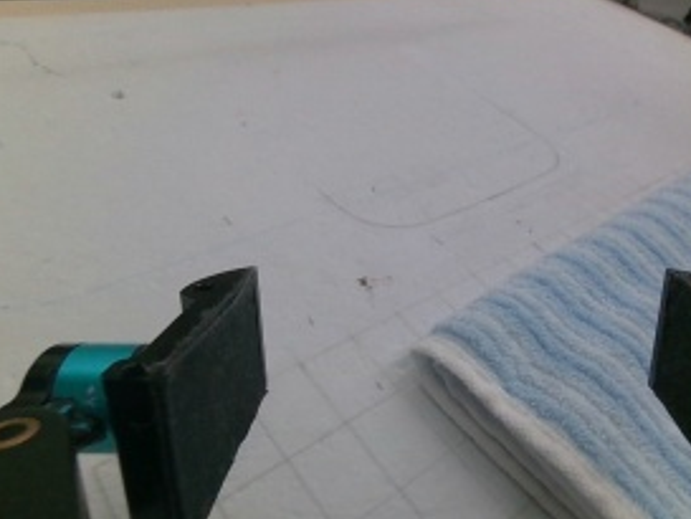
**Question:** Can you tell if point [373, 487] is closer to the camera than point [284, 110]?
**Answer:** yep

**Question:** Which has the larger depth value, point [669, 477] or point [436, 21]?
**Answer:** point [436, 21]

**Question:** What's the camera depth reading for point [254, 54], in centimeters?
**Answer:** about 32.1 cm

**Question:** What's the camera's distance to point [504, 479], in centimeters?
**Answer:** about 14.8 cm

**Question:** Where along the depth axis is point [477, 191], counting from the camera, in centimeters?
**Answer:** about 25.4 cm

